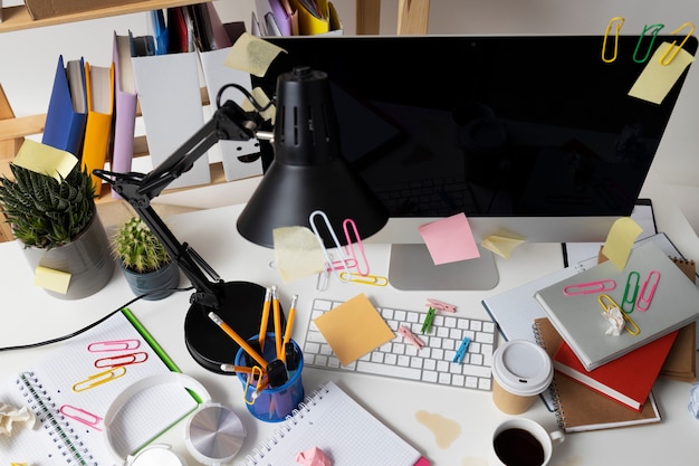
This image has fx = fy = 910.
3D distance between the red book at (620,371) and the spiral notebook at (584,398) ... 0.06 m.
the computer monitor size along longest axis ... 0.56 m.
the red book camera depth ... 1.26 m.
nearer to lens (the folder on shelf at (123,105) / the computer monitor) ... The computer monitor.
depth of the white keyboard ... 1.33 m.
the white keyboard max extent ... 0.27 m.
